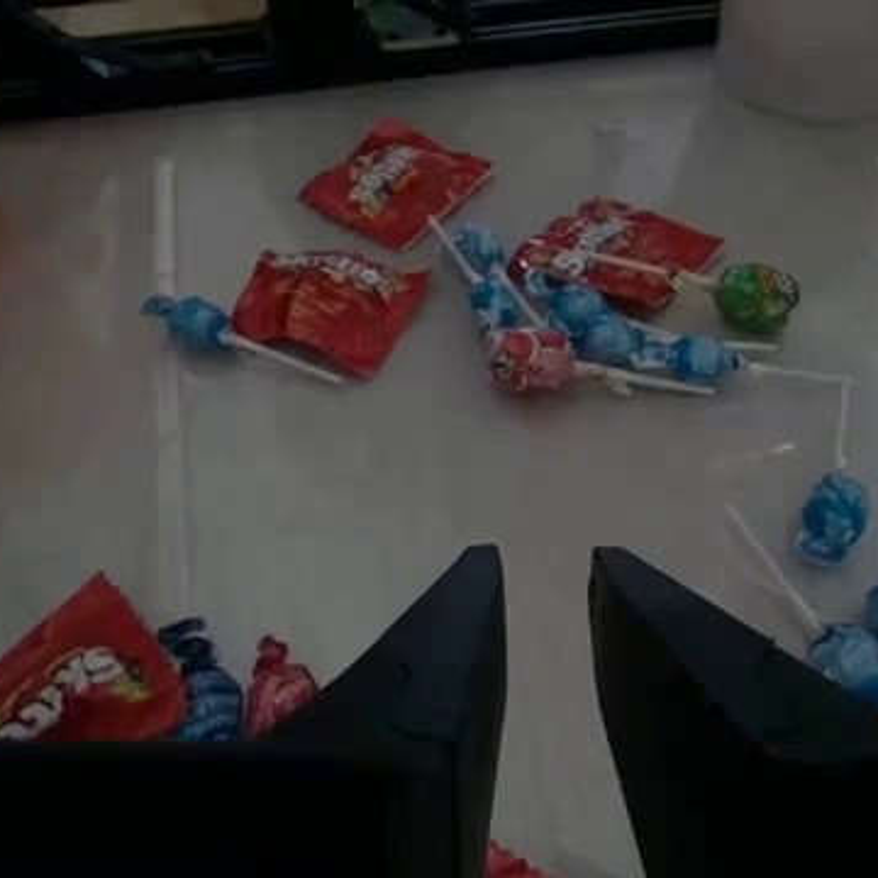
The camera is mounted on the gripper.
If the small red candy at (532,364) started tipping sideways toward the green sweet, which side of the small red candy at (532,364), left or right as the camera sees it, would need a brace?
right
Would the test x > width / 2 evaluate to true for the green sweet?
yes
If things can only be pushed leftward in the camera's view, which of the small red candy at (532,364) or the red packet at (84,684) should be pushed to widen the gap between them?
the red packet
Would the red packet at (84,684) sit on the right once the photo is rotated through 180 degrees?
yes
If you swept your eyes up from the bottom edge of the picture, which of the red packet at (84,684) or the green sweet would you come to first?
the red packet
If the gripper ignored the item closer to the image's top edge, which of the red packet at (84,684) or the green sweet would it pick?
the red packet
